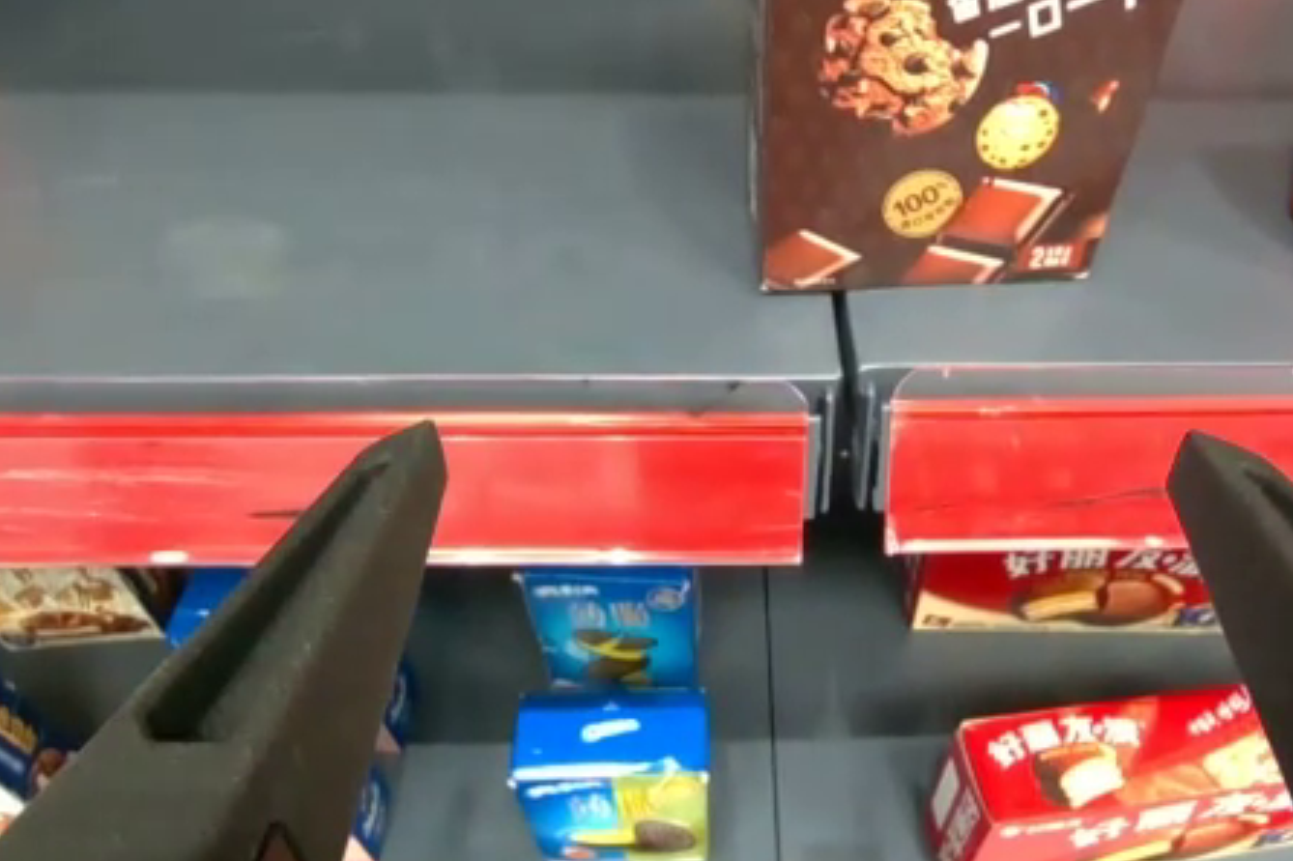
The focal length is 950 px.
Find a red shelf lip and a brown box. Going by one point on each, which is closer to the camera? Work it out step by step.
Red shelf lip: pixel (639, 485), depth ~ 24.0 cm
Brown box: pixel (955, 85), depth ~ 21.2 cm
Depths: 21.2 < 24.0
Closer to the camera: brown box
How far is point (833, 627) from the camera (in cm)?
65.6
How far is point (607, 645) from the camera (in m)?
0.576
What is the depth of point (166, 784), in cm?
7.1
